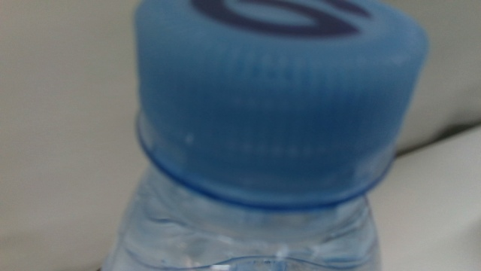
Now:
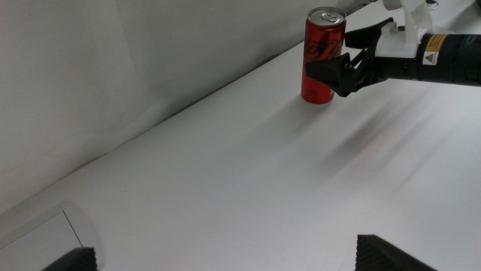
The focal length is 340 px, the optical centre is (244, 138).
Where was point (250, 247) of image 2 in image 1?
out of view
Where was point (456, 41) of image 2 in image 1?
moved
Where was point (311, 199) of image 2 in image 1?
out of view
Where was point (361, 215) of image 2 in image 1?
out of view
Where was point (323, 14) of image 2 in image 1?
out of view
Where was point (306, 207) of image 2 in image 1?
out of view
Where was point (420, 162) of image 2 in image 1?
out of view
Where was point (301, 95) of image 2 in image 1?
out of view
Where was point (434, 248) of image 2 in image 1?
out of view
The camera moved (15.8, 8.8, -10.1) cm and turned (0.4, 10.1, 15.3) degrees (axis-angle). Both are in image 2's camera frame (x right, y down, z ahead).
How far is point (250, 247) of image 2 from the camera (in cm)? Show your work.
Same point in image 1: out of view, so can't triangulate
Depth by eye ≈ 39.8 cm
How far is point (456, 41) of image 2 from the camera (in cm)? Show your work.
Same point in image 1: it moved, so can't triangulate
Depth by eye ≈ 34.9 cm
